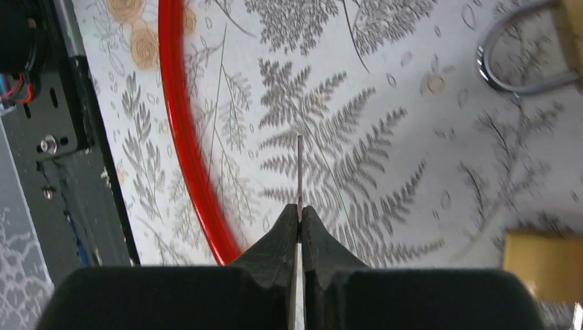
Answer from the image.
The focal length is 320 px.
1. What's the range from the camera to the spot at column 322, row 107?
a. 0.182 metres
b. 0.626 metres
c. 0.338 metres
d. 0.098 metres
a. 0.182 metres
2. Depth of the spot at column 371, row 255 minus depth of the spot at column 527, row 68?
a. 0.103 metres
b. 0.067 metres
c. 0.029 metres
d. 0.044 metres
d. 0.044 metres
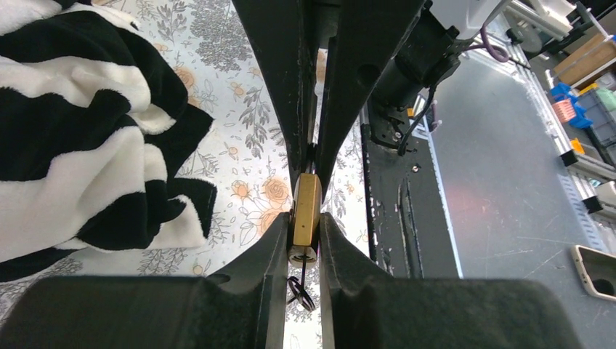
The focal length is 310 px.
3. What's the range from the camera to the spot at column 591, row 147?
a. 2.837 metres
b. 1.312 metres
a. 2.837 metres
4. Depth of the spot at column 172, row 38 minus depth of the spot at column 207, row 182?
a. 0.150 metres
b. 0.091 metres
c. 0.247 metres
b. 0.091 metres
